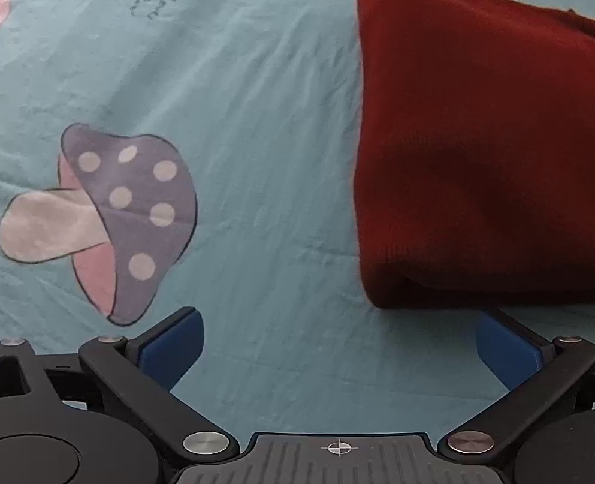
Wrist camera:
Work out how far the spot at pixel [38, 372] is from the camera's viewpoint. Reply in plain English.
The range from the camera to the spot at pixel [38, 372] is 80 mm.
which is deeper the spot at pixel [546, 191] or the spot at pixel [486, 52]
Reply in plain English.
Out of the spot at pixel [546, 191] and the spot at pixel [486, 52], the one further from the camera is the spot at pixel [486, 52].
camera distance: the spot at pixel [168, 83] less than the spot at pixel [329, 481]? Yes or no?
No.
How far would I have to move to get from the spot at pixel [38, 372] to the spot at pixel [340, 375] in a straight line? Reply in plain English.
The 3D distance between the spot at pixel [38, 372] and the spot at pixel [340, 375] comes to 166 mm.
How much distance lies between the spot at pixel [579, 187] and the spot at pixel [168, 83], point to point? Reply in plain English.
From the spot at pixel [579, 187] to the spot at pixel [168, 83] it is 298 mm.
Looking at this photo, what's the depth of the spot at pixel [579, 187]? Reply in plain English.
In camera coordinates, the spot at pixel [579, 187] has a depth of 200 mm.
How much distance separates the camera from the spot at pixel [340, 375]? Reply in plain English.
Looking through the camera, the spot at pixel [340, 375] is about 222 mm away.
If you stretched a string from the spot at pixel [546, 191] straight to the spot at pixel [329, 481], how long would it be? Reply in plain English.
The spot at pixel [329, 481] lies at a distance from the spot at pixel [546, 191] of about 194 mm.
